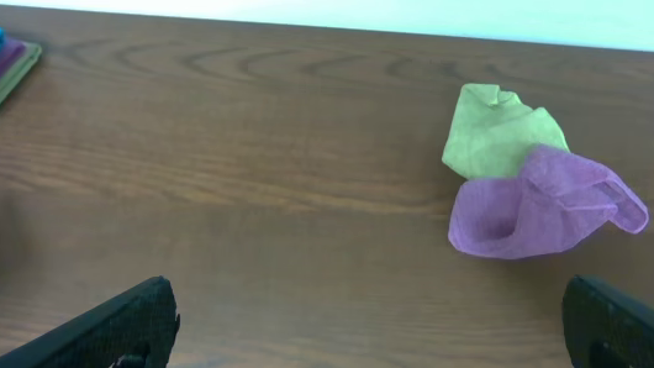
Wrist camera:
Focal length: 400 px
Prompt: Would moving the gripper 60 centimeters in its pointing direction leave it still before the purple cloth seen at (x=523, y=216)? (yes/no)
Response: no

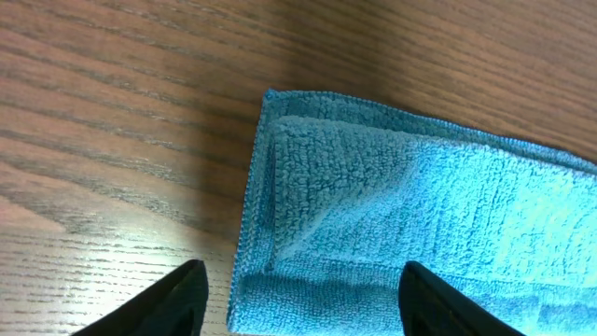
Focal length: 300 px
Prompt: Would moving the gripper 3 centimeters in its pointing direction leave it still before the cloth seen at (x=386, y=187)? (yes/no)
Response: yes

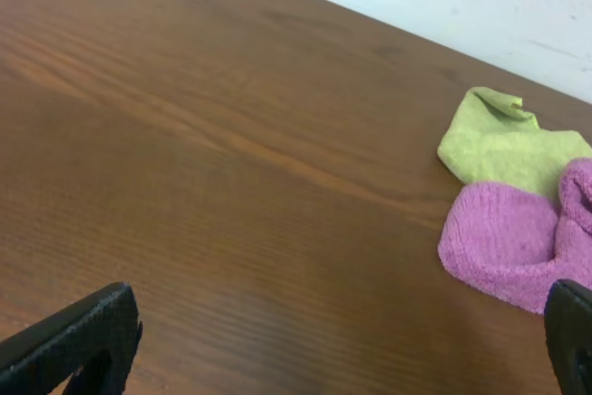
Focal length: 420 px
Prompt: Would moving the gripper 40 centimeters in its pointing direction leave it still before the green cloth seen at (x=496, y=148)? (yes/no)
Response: no

